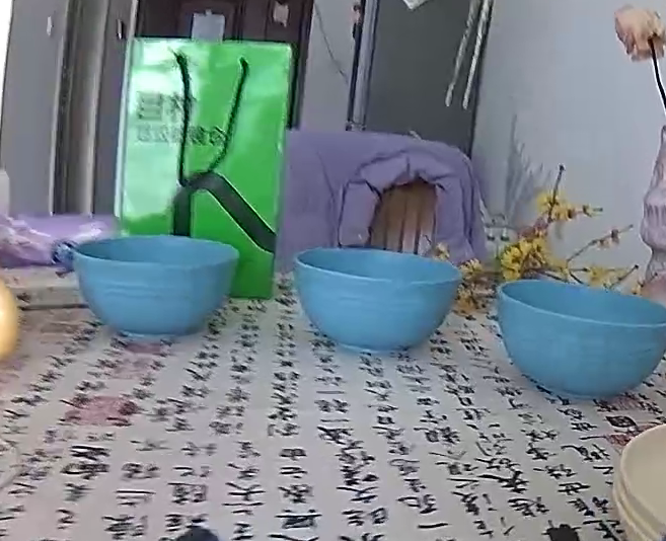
Operator: Point to a green bag, then give the depth in inches. It may not be in the frame, in which case answer null.
Robot: (205, 164), 30.6 inches
